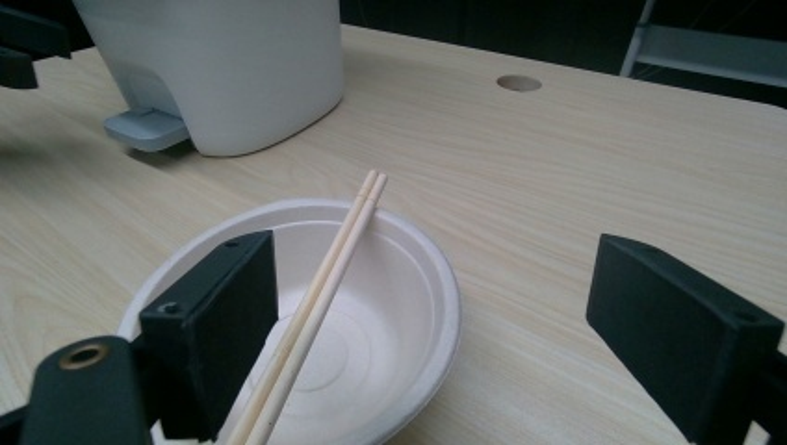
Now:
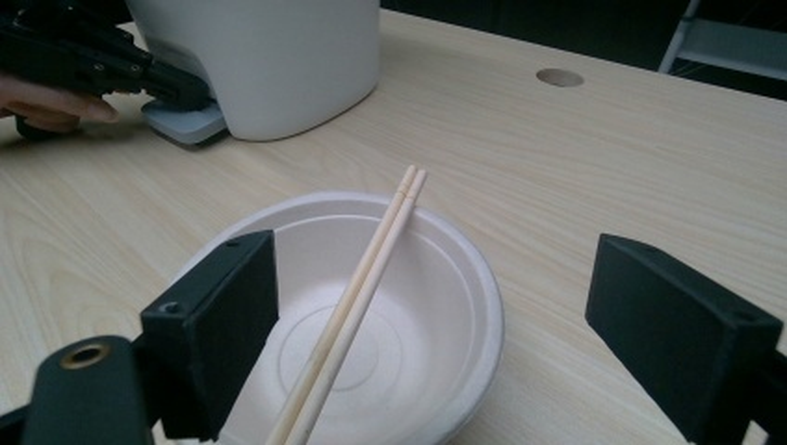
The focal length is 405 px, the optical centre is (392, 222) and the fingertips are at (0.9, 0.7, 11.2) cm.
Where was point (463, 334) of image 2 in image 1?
[424, 326]
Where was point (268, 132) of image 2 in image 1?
[235, 147]
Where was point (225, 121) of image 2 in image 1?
[190, 135]
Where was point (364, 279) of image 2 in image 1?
[325, 278]
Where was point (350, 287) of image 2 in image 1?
[312, 287]
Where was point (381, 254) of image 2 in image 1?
[342, 255]
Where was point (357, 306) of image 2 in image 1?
[319, 305]
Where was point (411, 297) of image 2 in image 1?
[376, 296]
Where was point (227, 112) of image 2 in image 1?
[192, 128]
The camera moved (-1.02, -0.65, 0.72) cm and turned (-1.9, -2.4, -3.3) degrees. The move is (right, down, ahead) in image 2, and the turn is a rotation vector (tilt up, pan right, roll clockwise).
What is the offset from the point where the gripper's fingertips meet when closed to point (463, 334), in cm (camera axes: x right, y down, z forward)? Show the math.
Same point in image 1: (424, 326)
Lens distortion: small
With the camera's turn undone = (424, 326) rotated by (1.9, 2.4, 3.3) degrees = (435, 314)
Parallax in x = 435 − 463 = -28 px
Pixels from centre = 435 − 392 = 43 px
Depth = (focal length × move right − pixels from centre × move ahead) / parallax = (405 × (-1.02) − 43 × 0.72) / (-28) = (-413.1 − 30.96) / (-28) = -444.06 / (-28) = 15.9 cm
Right of the camera = (x − centre x) × depth / focal length = (463 − 392) × 15.9 / 405 = 2.8 cm
Down from the camera = (y − centre y) × depth / focal length = (334 − 222) × 15.9 / 405 = 4.4 cm
From the fingertips = (right, down, depth) − fingertips = (2.8, 4.4, 15.9) − (0.9, 0.7, 11.2) = (1.9, 3.7, 4.7) cm
Between the fingers? no
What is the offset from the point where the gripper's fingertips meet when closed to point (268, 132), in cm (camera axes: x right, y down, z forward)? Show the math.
Same point in image 1: (235, 147)
Lens distortion: small
With the camera's turn undone = (235, 147) rotated by (1.9, 2.4, 3.3) degrees = (258, 126)
Parallax in x = 258 − 268 = -10 px
Pixels from centre = 258 − 392 = -134 px
Depth = (focal length × move right − pixels from centre × move ahead) / parallax = (405 × (-1.02) − (-134) × 0.72) / (-10) = (-413.1 − (-96.48)) / (-10) = -316.62 / (-10) = 31.7 cm
Right of the camera = (x − centre x) × depth / focal length = (268 − 392) × 31.7 / 405 = -9.7 cm
Down from the camera = (y − centre y) × depth / focal length = (132 − 222) × 31.7 / 405 = -7.0 cm
From the fingertips = (right, down, depth) − fingertips = (-9.7, -7.0, 31.7) − (0.9, 0.7, 11.2) = (-10.6, -7.7, 20.5) cm
Between the fingers? no
